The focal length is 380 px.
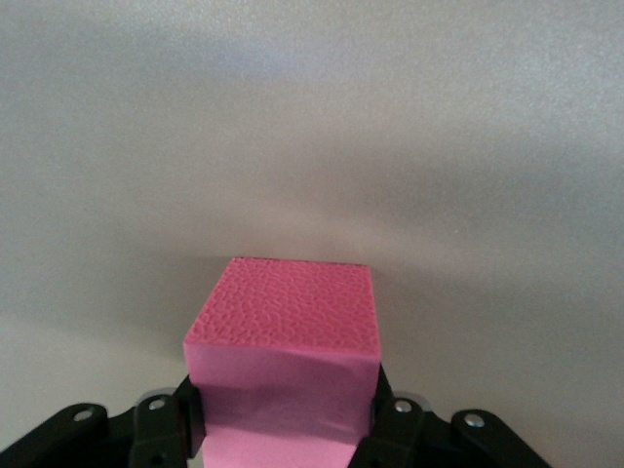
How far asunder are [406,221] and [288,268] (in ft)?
0.172

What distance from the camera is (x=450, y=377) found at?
0.607 feet

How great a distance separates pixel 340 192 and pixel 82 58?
0.359 feet

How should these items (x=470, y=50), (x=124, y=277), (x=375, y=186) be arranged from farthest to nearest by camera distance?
(x=124, y=277) > (x=375, y=186) > (x=470, y=50)

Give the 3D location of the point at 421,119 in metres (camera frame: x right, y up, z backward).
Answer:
(0.039, 0.044, -0.138)

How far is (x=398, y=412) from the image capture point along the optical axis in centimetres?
11.0

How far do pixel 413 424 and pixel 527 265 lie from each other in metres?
0.091

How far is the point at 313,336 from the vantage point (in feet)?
0.382

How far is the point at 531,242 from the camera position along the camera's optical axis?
0.504 ft

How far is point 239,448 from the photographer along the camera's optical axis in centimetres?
13.0

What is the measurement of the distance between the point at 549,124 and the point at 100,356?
23.3 centimetres

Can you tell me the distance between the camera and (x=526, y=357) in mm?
177

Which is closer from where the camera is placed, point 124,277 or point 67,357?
point 124,277

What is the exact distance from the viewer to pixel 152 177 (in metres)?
0.156

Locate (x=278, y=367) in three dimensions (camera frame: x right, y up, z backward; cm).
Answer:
(-1.1, -3.9, -11.4)

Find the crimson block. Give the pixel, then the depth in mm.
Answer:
(284, 341), 114 mm

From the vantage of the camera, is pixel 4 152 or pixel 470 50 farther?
pixel 4 152

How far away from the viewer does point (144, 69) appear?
0.457 feet
